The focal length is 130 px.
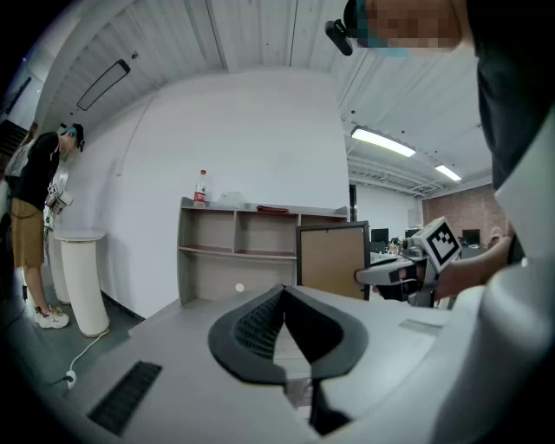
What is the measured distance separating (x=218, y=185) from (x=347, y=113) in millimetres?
2191

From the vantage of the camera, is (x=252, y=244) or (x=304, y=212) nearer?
(x=304, y=212)

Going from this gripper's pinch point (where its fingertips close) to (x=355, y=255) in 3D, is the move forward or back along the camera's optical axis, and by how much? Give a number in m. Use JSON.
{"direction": "forward", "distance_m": 0.113}

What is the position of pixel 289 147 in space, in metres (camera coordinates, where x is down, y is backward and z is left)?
(-0.478, -0.788, -0.068)

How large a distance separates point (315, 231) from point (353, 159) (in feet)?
11.79

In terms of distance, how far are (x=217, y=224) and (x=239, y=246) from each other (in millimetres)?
197

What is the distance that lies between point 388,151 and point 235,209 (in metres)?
3.66

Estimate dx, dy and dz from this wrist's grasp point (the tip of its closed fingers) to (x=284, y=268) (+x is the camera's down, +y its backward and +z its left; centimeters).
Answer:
(21.8, -61.0, -2.6)

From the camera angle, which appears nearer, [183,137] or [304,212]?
[304,212]

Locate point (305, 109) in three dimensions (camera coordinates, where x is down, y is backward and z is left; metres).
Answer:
(-0.874, -0.833, -0.210)

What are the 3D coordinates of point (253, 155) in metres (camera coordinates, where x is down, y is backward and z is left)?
(-0.417, -0.775, 0.160)

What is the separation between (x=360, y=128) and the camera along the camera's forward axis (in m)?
1.34

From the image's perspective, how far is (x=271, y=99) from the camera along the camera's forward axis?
2.734ft

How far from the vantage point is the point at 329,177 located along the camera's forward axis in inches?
30.67

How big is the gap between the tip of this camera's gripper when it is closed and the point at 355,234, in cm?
18.4

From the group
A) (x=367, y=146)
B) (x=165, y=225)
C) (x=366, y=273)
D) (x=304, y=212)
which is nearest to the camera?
(x=366, y=273)

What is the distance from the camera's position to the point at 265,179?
0.76m

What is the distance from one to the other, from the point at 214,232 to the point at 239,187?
1.011 ft

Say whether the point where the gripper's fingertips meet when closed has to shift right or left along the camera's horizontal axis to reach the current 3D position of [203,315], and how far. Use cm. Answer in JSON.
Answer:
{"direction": "left", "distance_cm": 5.0}

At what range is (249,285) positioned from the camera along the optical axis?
704 mm

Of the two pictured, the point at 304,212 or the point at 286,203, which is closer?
the point at 304,212

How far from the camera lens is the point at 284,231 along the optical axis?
0.74m

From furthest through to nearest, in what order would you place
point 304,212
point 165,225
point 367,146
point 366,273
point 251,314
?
point 367,146, point 165,225, point 304,212, point 366,273, point 251,314

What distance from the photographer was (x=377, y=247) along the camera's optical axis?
8.194ft

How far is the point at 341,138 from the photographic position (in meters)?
0.81

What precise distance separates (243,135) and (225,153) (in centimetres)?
18.2

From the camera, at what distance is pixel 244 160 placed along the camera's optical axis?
2.527ft
